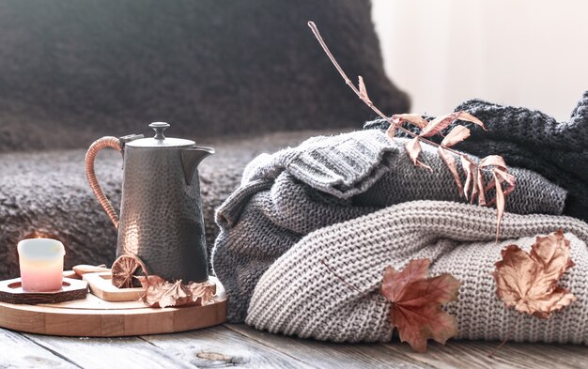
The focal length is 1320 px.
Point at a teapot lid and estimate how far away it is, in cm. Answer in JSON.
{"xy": [160, 139], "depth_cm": 174.0}
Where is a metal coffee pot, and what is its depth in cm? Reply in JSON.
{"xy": [159, 203], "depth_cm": 172.7}
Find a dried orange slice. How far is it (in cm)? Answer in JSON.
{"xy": [126, 270], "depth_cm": 174.6}
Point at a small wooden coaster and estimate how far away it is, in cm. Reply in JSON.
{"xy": [111, 290], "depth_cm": 172.4}
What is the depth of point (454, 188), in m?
1.687
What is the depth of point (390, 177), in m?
1.688
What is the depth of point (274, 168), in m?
1.722
